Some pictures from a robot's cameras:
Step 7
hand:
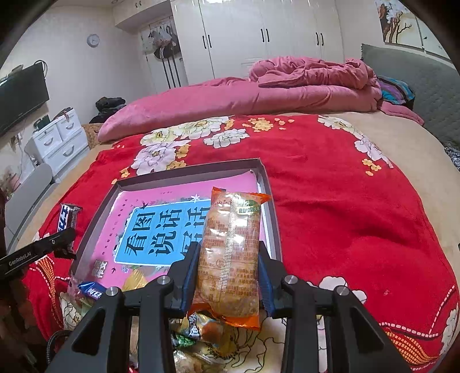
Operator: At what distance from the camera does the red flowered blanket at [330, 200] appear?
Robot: 22.0 centimetres
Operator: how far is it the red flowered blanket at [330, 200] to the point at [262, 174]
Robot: 11.4 centimetres
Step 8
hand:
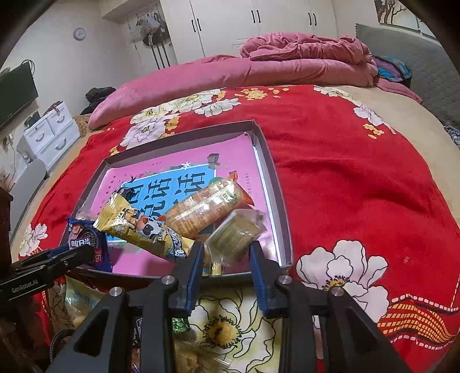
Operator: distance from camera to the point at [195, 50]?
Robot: 176.2 centimetres
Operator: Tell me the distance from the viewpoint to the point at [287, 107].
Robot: 30.3 centimetres
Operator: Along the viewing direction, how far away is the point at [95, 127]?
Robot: 64.1 centimetres
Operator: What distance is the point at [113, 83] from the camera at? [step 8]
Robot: 179.1 centimetres
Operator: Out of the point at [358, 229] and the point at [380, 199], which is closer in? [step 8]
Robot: the point at [358, 229]
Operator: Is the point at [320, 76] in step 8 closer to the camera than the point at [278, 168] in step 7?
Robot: no
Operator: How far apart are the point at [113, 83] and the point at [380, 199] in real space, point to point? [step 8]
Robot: 306.0 centimetres
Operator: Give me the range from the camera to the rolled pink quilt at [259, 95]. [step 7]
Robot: 55.3 centimetres
